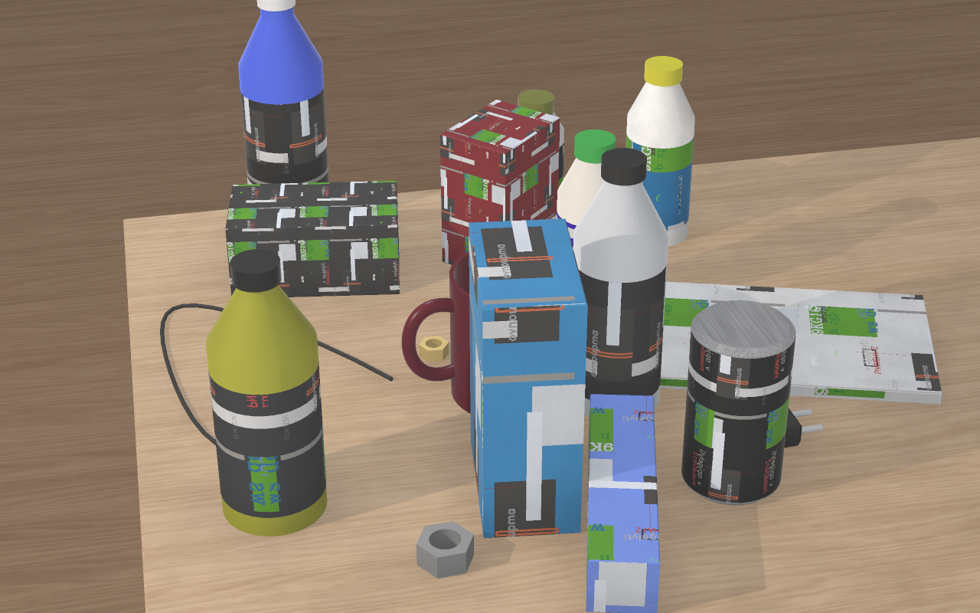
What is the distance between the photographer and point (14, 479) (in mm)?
2608

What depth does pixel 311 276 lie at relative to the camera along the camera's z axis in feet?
4.527

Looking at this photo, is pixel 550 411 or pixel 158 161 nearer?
pixel 550 411

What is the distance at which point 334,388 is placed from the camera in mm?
1280

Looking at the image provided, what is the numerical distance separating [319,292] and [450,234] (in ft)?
0.380

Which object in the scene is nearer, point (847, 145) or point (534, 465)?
point (534, 465)

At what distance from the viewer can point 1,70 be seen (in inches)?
152.69

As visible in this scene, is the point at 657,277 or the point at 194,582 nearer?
the point at 194,582

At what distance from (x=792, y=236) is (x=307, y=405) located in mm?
534

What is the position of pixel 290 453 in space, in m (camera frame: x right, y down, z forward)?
(-0.125, 0.092, 1.107)

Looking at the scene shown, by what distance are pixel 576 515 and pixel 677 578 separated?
76 mm

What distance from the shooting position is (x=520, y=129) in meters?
1.382

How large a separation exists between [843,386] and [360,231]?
38.2 cm

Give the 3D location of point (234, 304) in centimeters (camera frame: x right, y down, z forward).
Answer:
(-15.5, -0.1, 107.4)

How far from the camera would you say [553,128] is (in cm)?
139.9

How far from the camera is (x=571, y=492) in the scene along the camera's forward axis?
3.672 ft

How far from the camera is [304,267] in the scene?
137.5 centimetres
